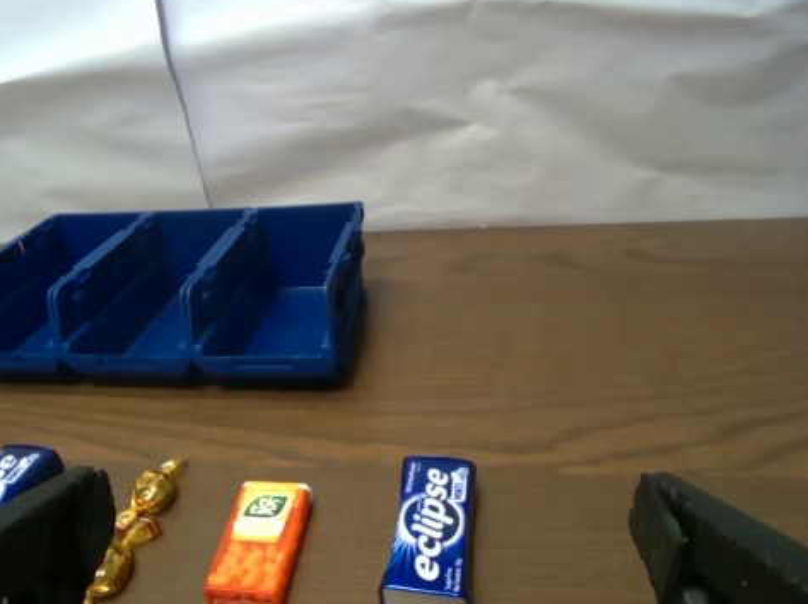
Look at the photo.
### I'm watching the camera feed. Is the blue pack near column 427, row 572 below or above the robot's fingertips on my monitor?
Below.

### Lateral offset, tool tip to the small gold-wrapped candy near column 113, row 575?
Left: 0.042 m.

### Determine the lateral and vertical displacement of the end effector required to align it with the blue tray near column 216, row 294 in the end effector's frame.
Left: 0.122 m, down: 0.112 m.

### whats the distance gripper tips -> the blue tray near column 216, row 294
Roughly 0.327 m.

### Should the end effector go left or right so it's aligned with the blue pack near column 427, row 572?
Right.

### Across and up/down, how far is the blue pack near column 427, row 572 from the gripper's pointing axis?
Right: 0.020 m, down: 0.144 m.

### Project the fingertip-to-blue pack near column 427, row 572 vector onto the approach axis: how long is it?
Roughly 0.085 m.

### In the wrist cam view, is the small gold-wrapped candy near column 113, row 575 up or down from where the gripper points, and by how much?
Down: 0.007 m.

